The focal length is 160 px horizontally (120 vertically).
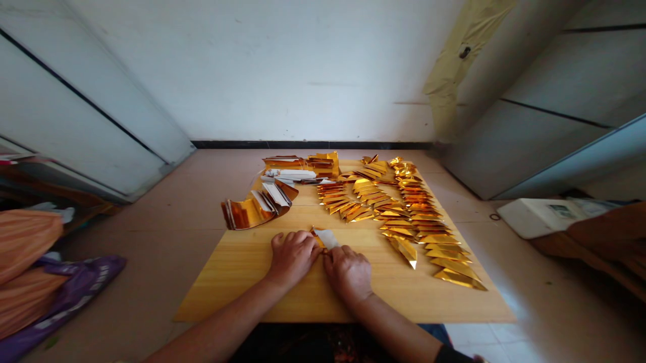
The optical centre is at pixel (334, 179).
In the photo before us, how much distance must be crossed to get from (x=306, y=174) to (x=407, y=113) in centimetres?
137.7

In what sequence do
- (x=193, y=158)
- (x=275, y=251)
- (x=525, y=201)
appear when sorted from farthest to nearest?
1. (x=193, y=158)
2. (x=525, y=201)
3. (x=275, y=251)

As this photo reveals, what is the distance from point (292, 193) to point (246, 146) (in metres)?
1.505

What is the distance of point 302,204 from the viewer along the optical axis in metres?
0.465

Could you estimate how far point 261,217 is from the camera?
0.407 meters

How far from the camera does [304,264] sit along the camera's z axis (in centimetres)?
29.8

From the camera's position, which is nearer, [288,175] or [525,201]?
[288,175]

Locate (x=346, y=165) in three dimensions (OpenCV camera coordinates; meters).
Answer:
(0.047, -0.074, 0.644)

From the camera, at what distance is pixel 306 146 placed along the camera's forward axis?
170.3 centimetres

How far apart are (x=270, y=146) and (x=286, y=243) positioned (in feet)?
5.213

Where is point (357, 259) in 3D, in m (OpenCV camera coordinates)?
(0.042, 0.204, 0.306)

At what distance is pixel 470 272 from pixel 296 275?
36.0 centimetres

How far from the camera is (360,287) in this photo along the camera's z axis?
270mm

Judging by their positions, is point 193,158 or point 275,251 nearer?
point 275,251

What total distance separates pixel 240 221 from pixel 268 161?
298 mm

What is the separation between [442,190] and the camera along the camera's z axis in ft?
4.425

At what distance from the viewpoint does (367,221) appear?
0.428 meters

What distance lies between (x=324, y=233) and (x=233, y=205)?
246mm

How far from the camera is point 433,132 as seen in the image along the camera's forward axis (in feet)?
4.935

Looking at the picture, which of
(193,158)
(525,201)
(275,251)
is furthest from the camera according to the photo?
(193,158)

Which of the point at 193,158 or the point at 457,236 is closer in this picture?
the point at 457,236

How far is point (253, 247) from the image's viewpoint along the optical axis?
368mm

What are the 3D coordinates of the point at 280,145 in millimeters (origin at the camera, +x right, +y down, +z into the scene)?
(-572, -468, 1661)
